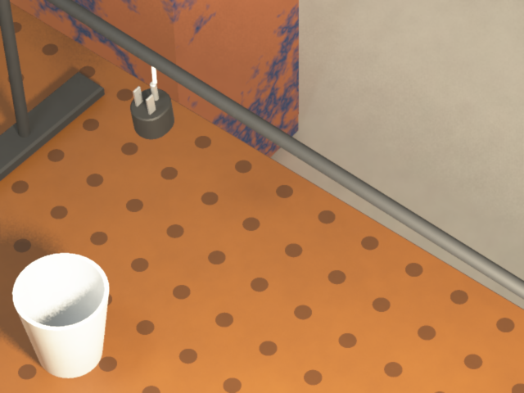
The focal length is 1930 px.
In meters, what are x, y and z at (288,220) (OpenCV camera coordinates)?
(0.021, 0.019, 1.551)

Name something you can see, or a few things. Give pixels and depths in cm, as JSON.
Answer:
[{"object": "charger", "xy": [151, 112], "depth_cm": 140.6}]

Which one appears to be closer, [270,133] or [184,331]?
[270,133]

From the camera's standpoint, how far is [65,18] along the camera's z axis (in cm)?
256.3

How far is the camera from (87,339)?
1416 millimetres

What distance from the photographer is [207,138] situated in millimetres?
1608

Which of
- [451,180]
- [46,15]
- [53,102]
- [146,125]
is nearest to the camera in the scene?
[146,125]

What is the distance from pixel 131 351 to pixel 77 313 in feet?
0.166

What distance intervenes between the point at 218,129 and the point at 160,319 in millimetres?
200

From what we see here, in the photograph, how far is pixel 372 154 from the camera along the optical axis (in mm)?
2822

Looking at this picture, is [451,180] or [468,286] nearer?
[468,286]

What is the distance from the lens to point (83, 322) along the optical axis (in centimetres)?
139.5

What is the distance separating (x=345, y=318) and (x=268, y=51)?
3.916 feet

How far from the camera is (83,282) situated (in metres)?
1.447

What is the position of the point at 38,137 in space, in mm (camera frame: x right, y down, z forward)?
(-185, -49, 1596)

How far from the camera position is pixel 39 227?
1.550 m

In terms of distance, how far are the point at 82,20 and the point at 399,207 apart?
0.287 meters

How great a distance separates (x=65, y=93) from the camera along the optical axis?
64.03 inches
